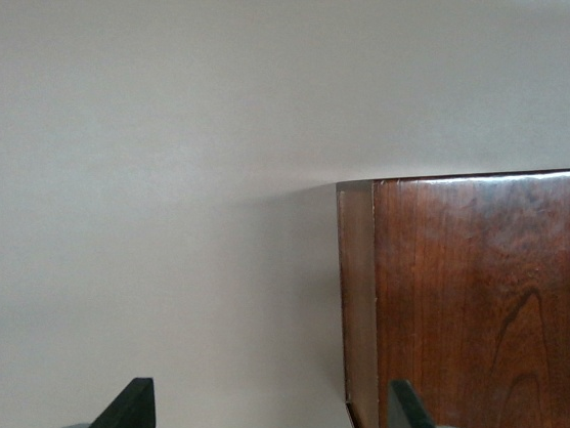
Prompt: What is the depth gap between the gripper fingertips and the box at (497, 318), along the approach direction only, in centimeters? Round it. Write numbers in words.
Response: Twenty-three centimetres

